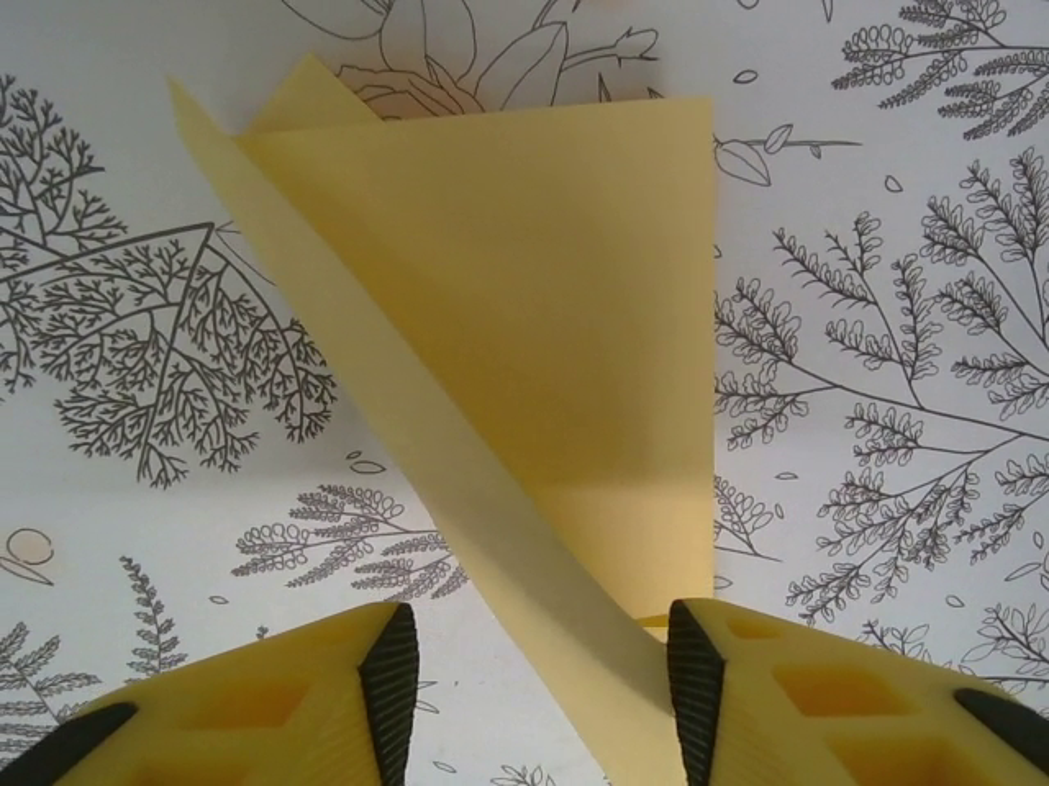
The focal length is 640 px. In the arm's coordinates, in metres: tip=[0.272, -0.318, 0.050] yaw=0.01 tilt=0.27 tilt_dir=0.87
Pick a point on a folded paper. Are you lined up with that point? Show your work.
Folded paper: pixel (541, 295)
Where the gripper would land: (525, 575)
Error right in the image ≈ 0.005 m
Error up in the image ≈ 0.046 m
Image right, in the arm's axes = (cos(yaw), sin(yaw)) = (cos(0.01), sin(0.01)) = (1.000, 0.010)
Image up, in the arm's axes = (-sin(yaw), cos(yaw)) = (-0.010, 1.000)
Move = error right × image right + error up × image up = 0.005 × (1.000, 0.010) + 0.046 × (-0.010, 1.000) = (0.005, 0.046) m
New position = tip + move = (0.272, -0.318) + (0.005, 0.046) = (0.277, -0.272) m
Distance to move = √(0.005² + 0.046²) = 0.046 m
Lined up (within 0.02 m)? 0.046 ≥ 0.02, so no
